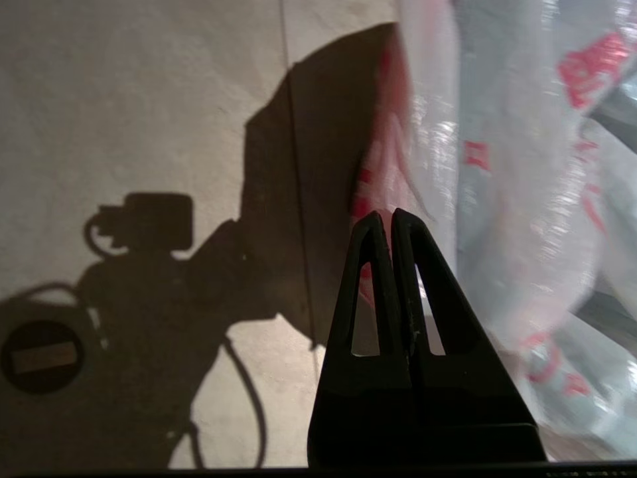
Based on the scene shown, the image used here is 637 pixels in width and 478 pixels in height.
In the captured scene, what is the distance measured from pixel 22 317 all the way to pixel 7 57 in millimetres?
222

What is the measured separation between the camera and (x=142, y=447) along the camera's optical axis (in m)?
0.389

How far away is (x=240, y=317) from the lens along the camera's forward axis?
0.413 metres

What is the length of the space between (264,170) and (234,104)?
68 mm

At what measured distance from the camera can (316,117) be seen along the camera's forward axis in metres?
0.431

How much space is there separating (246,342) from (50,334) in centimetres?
16.6

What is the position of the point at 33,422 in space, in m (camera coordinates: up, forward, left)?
(-0.155, 0.376, 0.239)

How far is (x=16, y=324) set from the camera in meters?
0.380

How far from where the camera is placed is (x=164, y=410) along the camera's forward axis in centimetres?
39.4

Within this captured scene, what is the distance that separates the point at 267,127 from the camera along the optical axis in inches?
16.63

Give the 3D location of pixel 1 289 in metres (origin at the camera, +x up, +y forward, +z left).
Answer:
(-0.043, 0.380, 0.266)

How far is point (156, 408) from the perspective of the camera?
393 mm

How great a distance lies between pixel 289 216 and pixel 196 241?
0.295ft

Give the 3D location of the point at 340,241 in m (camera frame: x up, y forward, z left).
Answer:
(-0.002, 0.431, -0.023)

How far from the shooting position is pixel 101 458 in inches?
15.03

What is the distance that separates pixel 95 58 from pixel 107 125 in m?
0.060

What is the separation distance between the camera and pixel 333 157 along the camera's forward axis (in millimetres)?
433

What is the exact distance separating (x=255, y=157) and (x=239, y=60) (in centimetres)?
9.4
